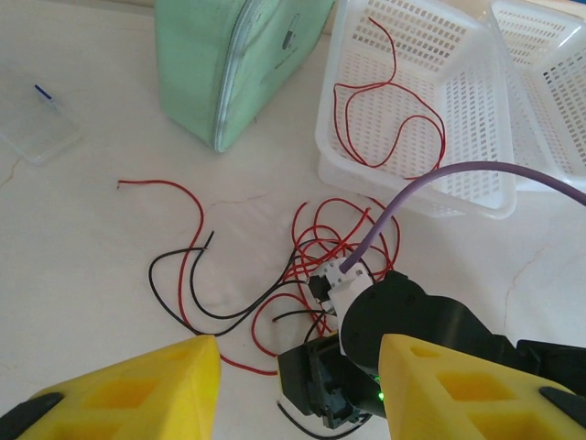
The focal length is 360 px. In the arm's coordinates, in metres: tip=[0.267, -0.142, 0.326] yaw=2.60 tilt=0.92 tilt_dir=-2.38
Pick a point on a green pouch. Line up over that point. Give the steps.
Green pouch: pixel (228, 64)
Spot straight below the gripper: (204, 375)
Gap right in the image ≈ -0.015 m (measured in the arm's xy plane; from this camera angle, the point appears right of the landing spot)
Gap up in the image ≈ 0.242 m
Image right, in the arm's axes = (cos(yaw), sin(yaw)) = (cos(2.60), sin(2.60)) = (-0.857, 0.516)
Image up, in the arm's axes = (-sin(yaw), cos(yaw)) = (-0.516, -0.857)
Move = gap right × image right + gap up × image up = -0.015 × (-0.857, 0.516) + 0.242 × (-0.516, -0.857) = (-0.112, -0.215) m
Goal = tip + move = (0.267, -0.142) + (-0.112, -0.215) = (0.155, -0.357) m
Length of the move = √((-0.112)² + (-0.215)²) = 0.242 m
Lined up to begin with (within 0.02 m)? 0.242 ≥ 0.02, so no
